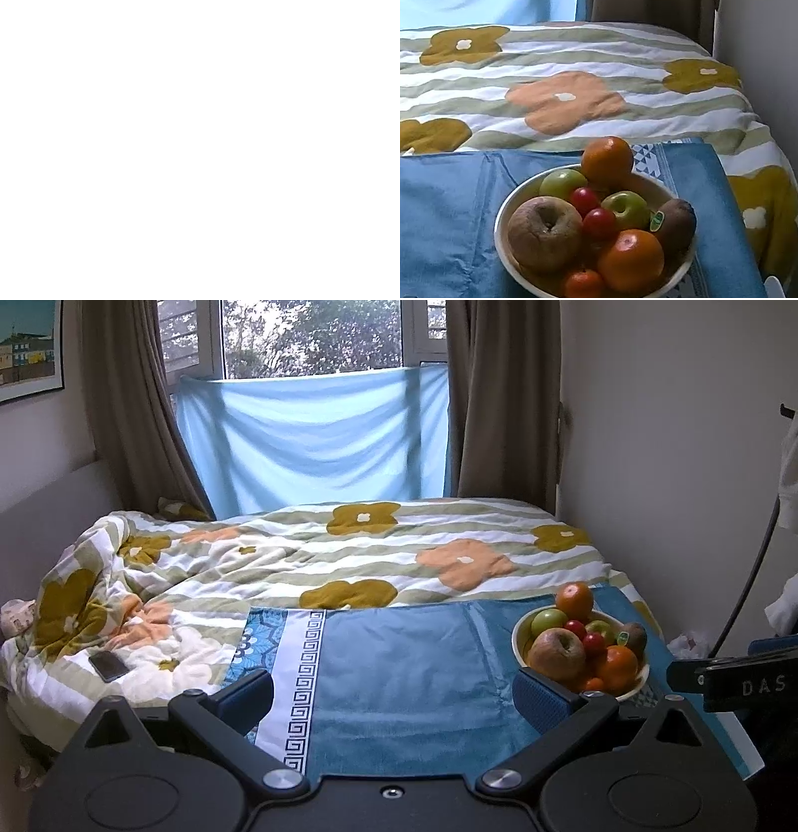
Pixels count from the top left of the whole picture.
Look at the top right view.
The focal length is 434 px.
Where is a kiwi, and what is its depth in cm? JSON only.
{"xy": [676, 223], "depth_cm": 39.6}
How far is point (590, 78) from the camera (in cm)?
112.8
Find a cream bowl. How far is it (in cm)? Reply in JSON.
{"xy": [536, 287], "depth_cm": 38.7}
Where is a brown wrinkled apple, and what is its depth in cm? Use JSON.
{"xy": [544, 235], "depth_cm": 38.2}
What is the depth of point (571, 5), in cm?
167.6
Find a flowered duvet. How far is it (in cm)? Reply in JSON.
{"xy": [482, 93], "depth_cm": 107.7}
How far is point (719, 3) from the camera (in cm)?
140.8
